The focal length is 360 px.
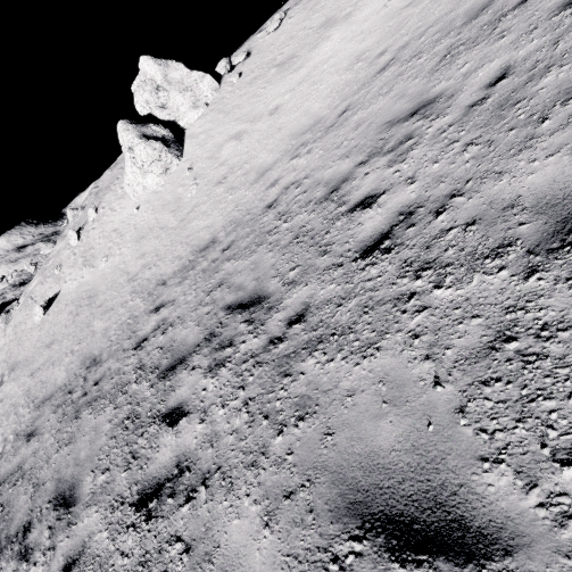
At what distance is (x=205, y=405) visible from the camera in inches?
194

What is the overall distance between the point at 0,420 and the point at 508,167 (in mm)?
13538

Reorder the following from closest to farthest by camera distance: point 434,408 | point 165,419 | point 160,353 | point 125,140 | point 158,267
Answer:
point 434,408 → point 165,419 → point 160,353 → point 158,267 → point 125,140

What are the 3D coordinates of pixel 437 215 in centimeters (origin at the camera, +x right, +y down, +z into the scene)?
(170, -80, 402)

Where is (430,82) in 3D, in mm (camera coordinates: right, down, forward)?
(2472, -3492, 6081)

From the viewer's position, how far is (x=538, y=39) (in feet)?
15.1

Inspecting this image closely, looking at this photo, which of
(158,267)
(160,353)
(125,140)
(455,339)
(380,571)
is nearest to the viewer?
(380,571)

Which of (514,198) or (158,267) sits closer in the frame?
(514,198)

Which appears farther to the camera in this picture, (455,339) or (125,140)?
(125,140)

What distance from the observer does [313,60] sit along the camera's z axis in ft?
38.6

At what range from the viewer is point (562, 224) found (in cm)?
281

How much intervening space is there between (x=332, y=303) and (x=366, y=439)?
1849 millimetres

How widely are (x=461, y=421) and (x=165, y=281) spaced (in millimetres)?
8656

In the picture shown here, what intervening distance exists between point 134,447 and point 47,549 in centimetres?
169

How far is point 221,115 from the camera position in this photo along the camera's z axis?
14215 mm

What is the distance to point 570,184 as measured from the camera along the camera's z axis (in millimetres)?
2966

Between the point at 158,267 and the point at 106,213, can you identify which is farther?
the point at 106,213

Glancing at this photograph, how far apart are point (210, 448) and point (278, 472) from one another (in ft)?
4.13

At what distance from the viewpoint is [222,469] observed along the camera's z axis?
3.91 metres

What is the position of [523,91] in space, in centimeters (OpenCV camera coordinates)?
(282, -232, 420)

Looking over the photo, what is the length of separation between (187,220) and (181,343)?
5997mm

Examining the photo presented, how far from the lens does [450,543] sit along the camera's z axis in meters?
2.09

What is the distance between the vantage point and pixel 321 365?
12.7 ft
